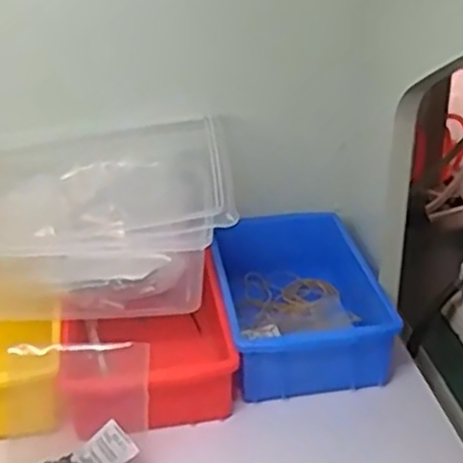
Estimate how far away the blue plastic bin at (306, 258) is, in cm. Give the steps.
Opposite edges: (226, 311), (397, 311)
Physical size: about 15.3 cm
Size in pixels = 397 - 226 = 171 px
Focal length: about 740 px
Distance from the camera = focal length * physical size / size in pixels = 740 * 15.3 / 171 = 66.2 cm
